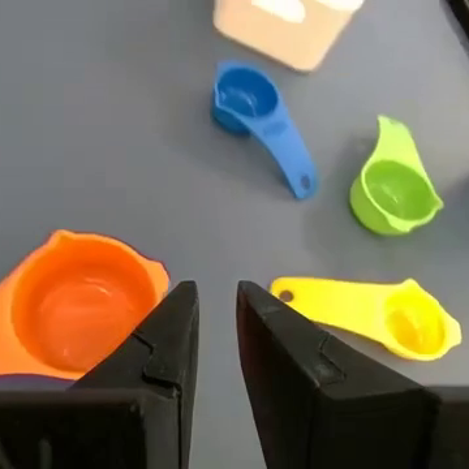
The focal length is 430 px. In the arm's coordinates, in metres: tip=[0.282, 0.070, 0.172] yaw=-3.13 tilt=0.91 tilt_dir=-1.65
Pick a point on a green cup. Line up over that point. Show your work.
Green cup: at (395, 201)
Spot straight below the gripper: (168, 415)
Error right in the picture ≈ 0.194 m
Error up in the picture ≈ 0.178 m
Picture right, in the arm's axes = (cos(yaw), sin(yaw)) = (cos(-3.13), sin(-3.13)) = (-1.000, -0.012)
Picture up, in the arm's axes = (-sin(yaw), cos(yaw)) = (0.012, -1.000)
Move = error right × picture right + error up × picture up = 0.194 × (-1.000, -0.012) + 0.178 × (0.012, -1.000) = (-0.192, -0.180) m
New position = tip + move = (0.282, 0.070) + (-0.192, -0.180) = (0.090, -0.110) m
Length of the move = √((-0.192)² + (-0.180)²) = 0.263 m
Lined up to begin with (within 0.02 m)? 0.263 ≥ 0.02, so no
